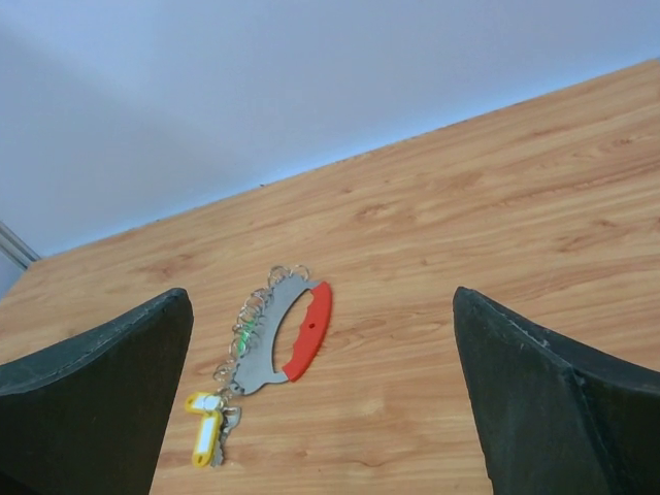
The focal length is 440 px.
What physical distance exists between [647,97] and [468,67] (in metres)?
0.21

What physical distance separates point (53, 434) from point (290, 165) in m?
0.67

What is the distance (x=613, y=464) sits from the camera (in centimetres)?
6.7

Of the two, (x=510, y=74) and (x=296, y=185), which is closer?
(x=510, y=74)

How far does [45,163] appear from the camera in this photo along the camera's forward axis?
2.516 feet

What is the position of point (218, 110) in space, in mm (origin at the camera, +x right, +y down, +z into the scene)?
(-171, -208, 669)

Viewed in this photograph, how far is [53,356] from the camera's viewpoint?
3.43 inches

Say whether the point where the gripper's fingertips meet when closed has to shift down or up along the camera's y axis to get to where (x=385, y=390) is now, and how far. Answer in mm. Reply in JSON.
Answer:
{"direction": "down", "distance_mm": 98}

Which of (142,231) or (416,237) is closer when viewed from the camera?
(416,237)

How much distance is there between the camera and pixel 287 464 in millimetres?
344

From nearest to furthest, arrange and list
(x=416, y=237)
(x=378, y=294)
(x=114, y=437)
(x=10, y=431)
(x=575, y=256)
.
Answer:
(x=10, y=431) < (x=114, y=437) < (x=575, y=256) < (x=378, y=294) < (x=416, y=237)

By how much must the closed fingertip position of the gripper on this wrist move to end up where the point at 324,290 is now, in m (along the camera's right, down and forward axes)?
(0.002, 0.028, 0.319)

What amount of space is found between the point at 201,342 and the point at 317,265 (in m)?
0.16

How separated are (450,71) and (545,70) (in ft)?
0.40

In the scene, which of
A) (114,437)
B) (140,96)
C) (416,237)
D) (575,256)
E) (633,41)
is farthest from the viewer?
(140,96)

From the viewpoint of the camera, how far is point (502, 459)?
0.353 feet

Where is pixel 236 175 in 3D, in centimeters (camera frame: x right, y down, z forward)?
(-15.8, -12.1, 74.5)

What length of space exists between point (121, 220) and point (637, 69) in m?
0.85

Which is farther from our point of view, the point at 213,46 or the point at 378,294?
the point at 213,46

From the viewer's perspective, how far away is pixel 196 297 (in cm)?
56.2

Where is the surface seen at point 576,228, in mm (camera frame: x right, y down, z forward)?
(222, -17, 399)

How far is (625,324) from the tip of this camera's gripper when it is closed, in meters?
0.28

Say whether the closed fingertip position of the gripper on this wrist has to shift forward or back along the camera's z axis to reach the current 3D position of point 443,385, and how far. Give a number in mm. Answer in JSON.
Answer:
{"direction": "forward", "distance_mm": 192}

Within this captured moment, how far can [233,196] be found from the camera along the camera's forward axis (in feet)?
2.42

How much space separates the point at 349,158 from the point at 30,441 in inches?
24.81

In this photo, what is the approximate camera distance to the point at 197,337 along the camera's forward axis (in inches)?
19.77

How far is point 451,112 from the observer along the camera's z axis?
63.5 cm
